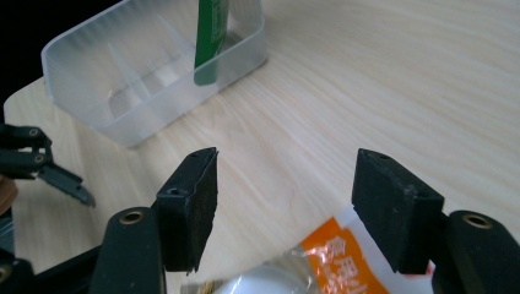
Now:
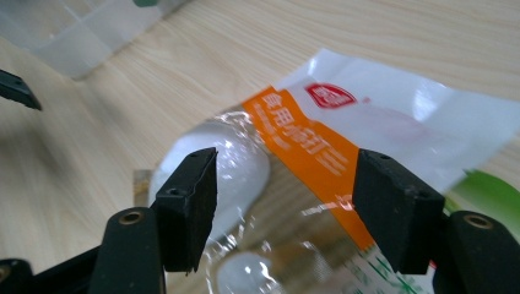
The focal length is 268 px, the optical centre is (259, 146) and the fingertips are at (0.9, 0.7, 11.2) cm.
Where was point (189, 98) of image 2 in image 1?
[241, 200]
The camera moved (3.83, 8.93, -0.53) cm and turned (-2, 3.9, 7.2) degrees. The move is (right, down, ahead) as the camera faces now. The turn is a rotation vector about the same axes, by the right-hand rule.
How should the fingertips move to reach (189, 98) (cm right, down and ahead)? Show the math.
Match in image 1: (241, 200)
Lens distortion: small
With the camera's turn undone = (241, 200) rotated by (2, -3.9, -7.2) degrees = (229, 194)
Shift in y = 194 − 98 = 96 px
Pixels from centre = 194 − 146 = 48 px
Depth = (focal length × move down − pixels from centre × move ahead) / shift = (268 × 8.93 − 48 × (-0.53)) / 96 = (2393.24 − (-25.44)) / 96 = 2418.68 / 96 = 25.2 cm
Right of the camera = (x − centre x) × depth / focal length = (189 − 259) × 25.2 / 268 = -6.6 cm
Down from the camera = (y − centre y) × depth / focal length = (98 − 146) × 25.2 / 268 = -4.5 cm
From the fingertips = (right, down, depth) − fingertips = (-6.6, -4.5, 25.2) − (0.9, 0.7, 11.2) = (-7.5, -5.2, 14.0) cm
Between the fingers? no
